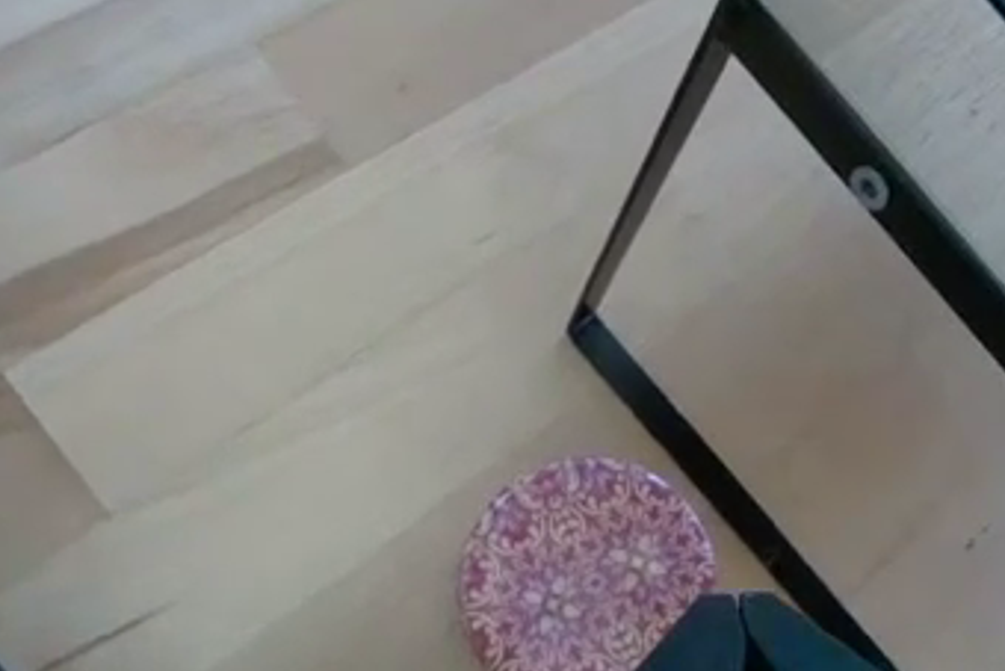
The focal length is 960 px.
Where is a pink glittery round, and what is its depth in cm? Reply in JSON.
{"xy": [589, 566], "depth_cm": 22.7}
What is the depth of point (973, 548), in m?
0.296
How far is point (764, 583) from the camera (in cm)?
28.1
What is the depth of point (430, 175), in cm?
28.3
